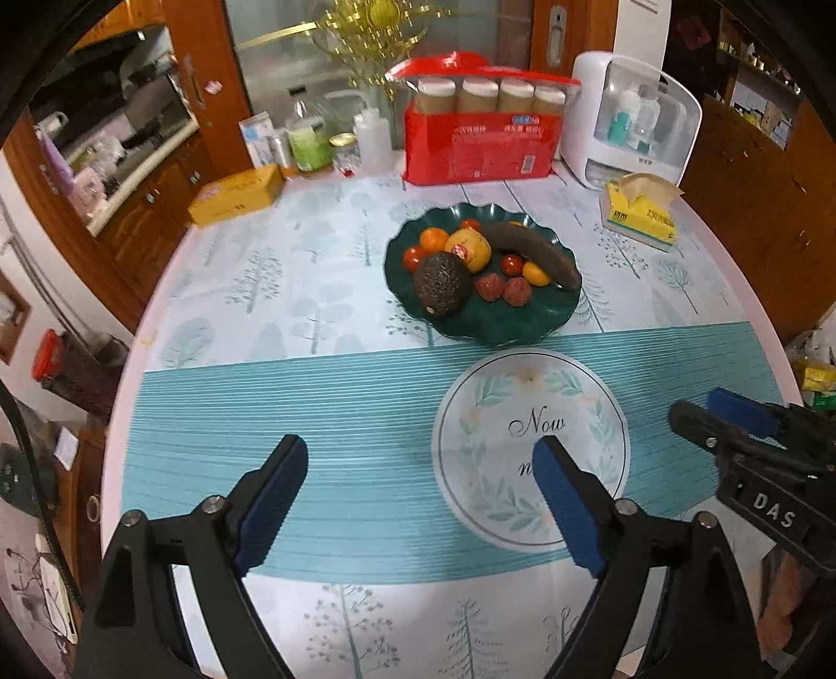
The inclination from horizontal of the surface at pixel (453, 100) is 83 degrees.
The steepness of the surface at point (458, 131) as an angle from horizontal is 83 degrees.
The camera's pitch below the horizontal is 57 degrees.
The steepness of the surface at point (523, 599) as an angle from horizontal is 0 degrees.
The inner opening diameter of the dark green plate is 8.7 inches.
